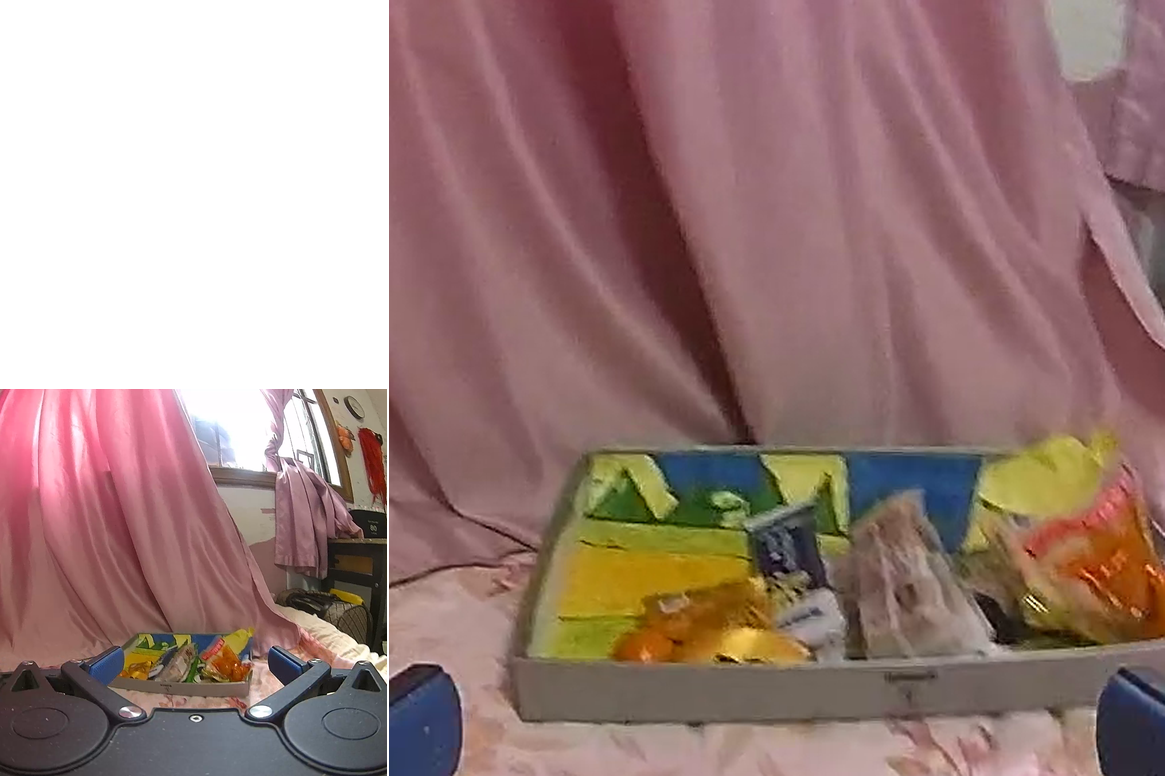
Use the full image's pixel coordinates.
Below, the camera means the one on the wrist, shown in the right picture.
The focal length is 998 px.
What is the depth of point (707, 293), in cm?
62.3
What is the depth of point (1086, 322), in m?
0.718
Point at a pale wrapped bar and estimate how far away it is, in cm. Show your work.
Position in the image: (902, 589)
Opposite edges: (842, 625), (955, 567)
Apparent size = √((955 − 842)² + (625 − 567)²) = 127 px
Actual size ≈ 6.3 cm
Distance = focal length × actual size / apparent size = 998 × 6.3 / 127 = 49.5 cm
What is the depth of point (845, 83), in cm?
64.8
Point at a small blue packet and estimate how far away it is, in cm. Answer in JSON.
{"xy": [787, 549], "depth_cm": 56.7}
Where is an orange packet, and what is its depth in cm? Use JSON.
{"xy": [1104, 562], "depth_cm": 47.8}
